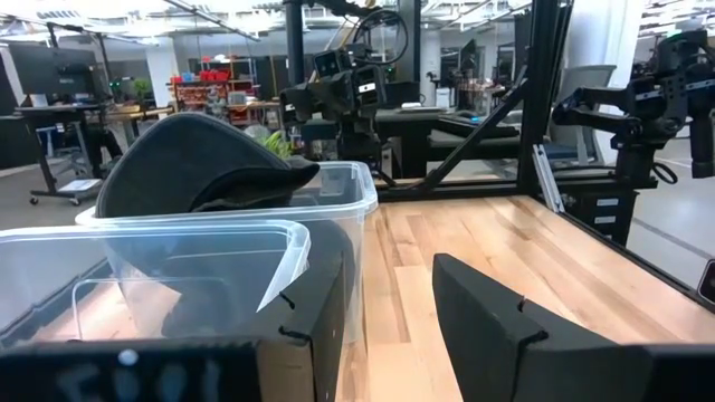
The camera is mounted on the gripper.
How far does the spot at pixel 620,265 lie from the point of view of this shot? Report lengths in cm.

47.5 cm.

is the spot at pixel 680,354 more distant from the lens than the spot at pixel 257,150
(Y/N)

N

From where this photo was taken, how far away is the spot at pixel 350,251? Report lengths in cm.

Close to 29.9 cm.

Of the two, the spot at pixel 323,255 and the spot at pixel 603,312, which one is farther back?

Probably the spot at pixel 603,312.

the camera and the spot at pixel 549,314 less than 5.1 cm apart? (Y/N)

N

